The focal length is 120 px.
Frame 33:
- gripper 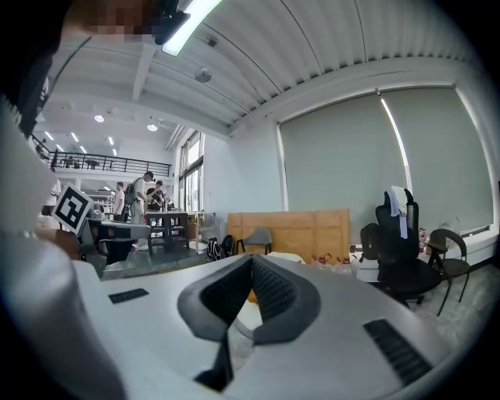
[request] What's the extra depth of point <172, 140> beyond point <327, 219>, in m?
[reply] roughly 4.59 metres
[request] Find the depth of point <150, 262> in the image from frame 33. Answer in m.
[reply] roughly 1.35 metres
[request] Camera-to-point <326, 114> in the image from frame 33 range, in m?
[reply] roughly 1.39 metres
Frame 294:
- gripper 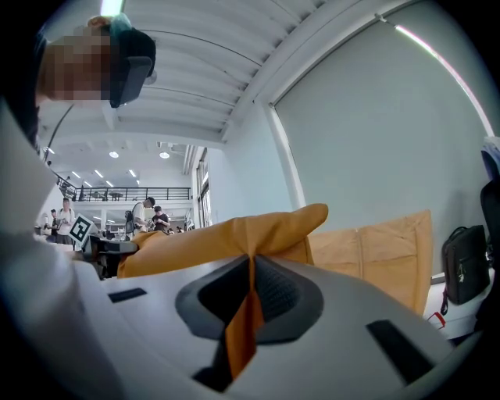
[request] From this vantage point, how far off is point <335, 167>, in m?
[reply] roughly 0.80 metres
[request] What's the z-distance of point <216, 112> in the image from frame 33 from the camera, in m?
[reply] roughly 1.98 metres
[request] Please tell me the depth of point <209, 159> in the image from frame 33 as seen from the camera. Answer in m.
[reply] roughly 3.18 metres
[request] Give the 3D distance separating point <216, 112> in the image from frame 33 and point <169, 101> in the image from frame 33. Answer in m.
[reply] roughly 0.91 metres
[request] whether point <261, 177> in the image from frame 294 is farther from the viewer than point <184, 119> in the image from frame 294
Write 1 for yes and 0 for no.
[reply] 0
